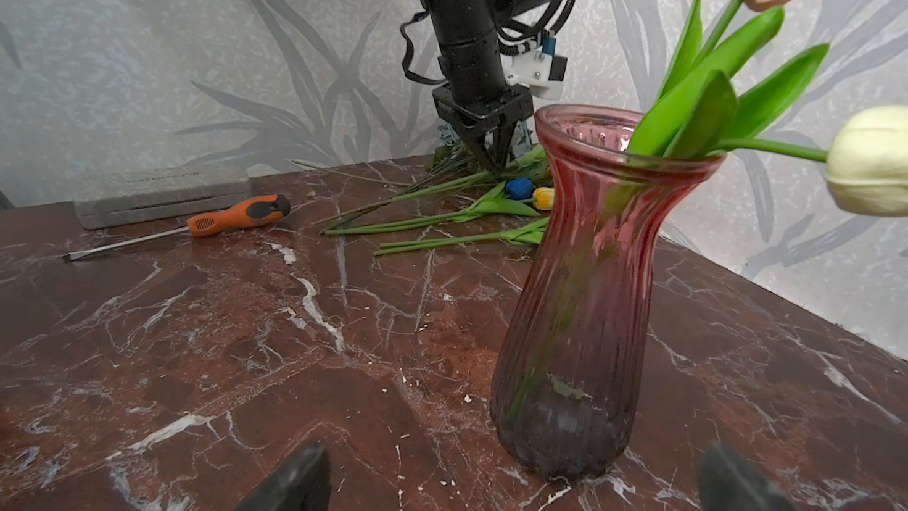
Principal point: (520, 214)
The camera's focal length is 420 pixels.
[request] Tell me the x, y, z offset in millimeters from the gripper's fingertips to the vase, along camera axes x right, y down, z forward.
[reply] 37, 18, 144
